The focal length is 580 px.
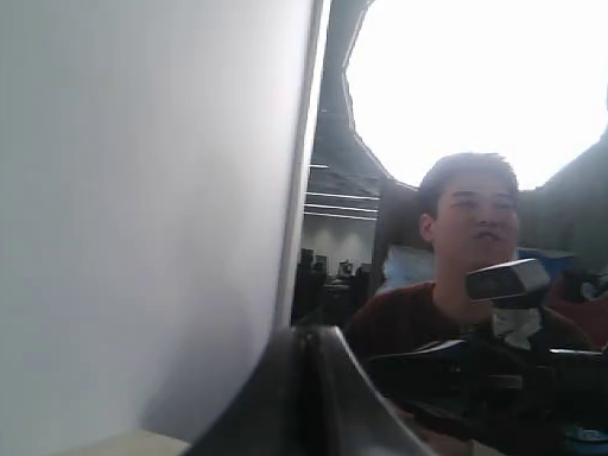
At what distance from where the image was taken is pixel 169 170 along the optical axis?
114.3 cm

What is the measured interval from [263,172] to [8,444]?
82.9 centimetres

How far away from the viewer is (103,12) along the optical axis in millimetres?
949

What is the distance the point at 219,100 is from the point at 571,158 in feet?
3.551

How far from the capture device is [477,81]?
1.694 metres

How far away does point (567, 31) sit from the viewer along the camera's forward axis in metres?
1.464

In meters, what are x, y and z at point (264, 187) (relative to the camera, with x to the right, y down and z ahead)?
(-0.103, -0.106, 1.501)

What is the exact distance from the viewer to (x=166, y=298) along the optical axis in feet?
3.883

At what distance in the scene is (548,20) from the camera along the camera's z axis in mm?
1470

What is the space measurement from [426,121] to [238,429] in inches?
74.98

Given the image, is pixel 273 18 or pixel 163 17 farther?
pixel 273 18

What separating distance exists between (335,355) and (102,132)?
0.956m

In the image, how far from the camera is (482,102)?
5.705 feet

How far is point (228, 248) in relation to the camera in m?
1.371

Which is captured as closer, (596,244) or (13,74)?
(13,74)

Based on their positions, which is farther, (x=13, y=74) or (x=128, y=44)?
(x=128, y=44)

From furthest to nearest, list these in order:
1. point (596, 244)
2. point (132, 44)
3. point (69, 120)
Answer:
1. point (596, 244)
2. point (132, 44)
3. point (69, 120)

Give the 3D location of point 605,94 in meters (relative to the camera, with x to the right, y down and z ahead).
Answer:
(0.788, -0.350, 1.534)

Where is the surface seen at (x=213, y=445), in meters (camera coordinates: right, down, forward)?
(-0.011, 0.027, 0.075)

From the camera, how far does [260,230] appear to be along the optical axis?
1504 mm

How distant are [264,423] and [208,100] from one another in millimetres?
1208

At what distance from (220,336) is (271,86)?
24.96 inches

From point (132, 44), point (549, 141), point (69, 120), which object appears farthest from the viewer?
point (549, 141)
